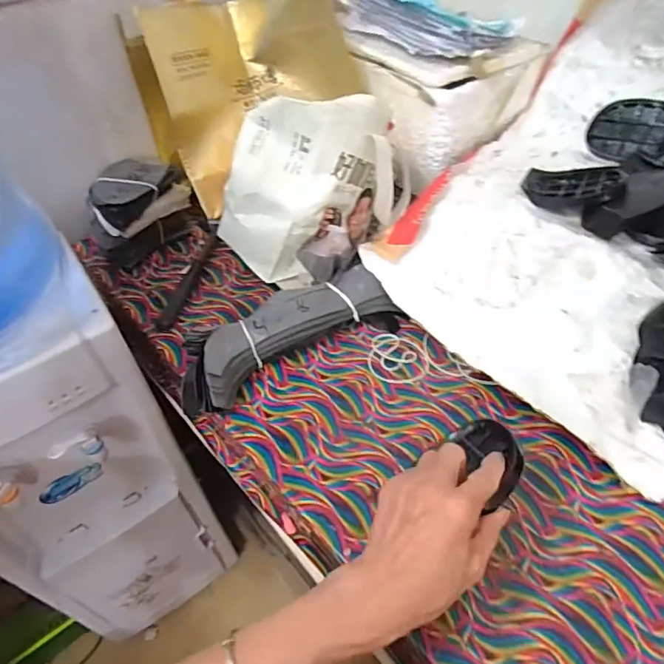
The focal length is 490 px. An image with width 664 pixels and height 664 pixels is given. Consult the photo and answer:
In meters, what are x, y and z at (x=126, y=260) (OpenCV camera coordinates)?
(-0.318, -0.110, 0.756)

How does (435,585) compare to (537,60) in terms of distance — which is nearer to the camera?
(435,585)

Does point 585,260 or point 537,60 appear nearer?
point 585,260

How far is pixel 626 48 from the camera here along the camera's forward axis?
71.6 centimetres

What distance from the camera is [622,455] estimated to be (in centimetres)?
49.0

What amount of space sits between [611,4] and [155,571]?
1160 millimetres

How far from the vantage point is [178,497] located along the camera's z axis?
2.699ft

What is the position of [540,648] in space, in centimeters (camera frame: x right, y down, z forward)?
(16.8, 25.4, 39.3)

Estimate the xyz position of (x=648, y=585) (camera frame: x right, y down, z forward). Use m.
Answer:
(0.270, 0.217, 0.417)

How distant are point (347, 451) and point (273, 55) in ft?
2.125

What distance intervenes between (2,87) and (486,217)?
698 mm

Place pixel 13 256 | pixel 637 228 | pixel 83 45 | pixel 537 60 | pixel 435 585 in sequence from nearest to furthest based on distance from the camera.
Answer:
pixel 435 585 → pixel 13 256 → pixel 637 228 → pixel 83 45 → pixel 537 60

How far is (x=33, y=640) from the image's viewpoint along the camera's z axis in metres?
1.000

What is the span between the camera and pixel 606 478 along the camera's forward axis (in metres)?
0.479

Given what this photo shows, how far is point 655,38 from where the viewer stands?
2.269ft

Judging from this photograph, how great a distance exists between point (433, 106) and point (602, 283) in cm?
35.0

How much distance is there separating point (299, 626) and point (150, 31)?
2.395 feet

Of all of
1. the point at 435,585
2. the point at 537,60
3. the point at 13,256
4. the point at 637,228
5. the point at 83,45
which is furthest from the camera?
the point at 537,60

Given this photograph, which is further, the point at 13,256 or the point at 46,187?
the point at 46,187

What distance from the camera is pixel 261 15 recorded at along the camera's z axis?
2.511 feet

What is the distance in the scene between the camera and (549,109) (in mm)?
803

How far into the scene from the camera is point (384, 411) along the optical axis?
1.804 ft

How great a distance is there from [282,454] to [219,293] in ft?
0.940
